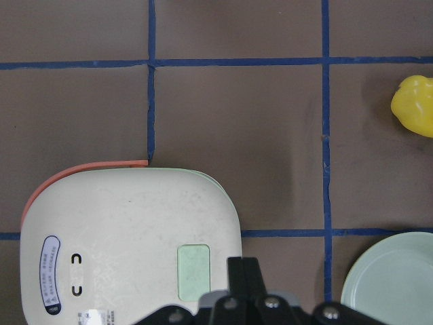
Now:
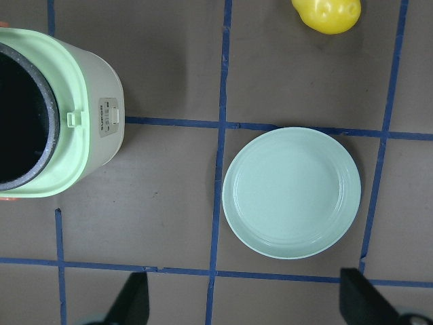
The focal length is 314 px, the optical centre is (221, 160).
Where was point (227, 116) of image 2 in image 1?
[332, 223]
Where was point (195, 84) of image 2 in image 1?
[298, 192]
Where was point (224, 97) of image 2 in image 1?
[328, 203]
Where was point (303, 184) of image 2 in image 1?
[422, 291]
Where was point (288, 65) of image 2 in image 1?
[390, 167]
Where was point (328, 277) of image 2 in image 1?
out of view
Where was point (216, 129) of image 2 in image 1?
[322, 238]
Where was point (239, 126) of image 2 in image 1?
[347, 233]
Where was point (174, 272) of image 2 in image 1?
out of view
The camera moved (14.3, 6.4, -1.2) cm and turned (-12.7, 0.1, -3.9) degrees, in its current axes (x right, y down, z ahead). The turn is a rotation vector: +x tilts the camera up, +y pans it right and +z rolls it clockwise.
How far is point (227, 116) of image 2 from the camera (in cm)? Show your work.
In image 1: (332, 223)
Lens distortion: small
Corrected for the turn = (332, 223) rotated by (12.7, -0.1, 3.9) degrees = (327, 160)
Shift in x = 327 − 227 = 100 px
Pixels from centre = 327 − 221 = 106 px
Depth = (focal length × move right − pixels from centre × move ahead) / shift = (314 × 14.3 − 106 × (-1.2)) / 100 = (4490.2 − (-127.2)) / 100 = 4617.4 / 100 = 46.2 cm
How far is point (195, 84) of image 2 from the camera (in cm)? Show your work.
In image 1: (298, 192)
Lens distortion: small
Corrected for the turn = (298, 192) rotated by (12.7, -0.1, 3.9) degrees = (297, 127)
Shift in x = 297 − 195 = 102 px
Pixels from centre = 297 − 221 = 76 px
Depth = (focal length × move right − pixels from centre × move ahead) / shift = (314 × 14.3 − 76 × (-1.2)) / 102 = (4490.2 − (-91.2)) / 102 = 4581.4 / 102 = 44.9 cm
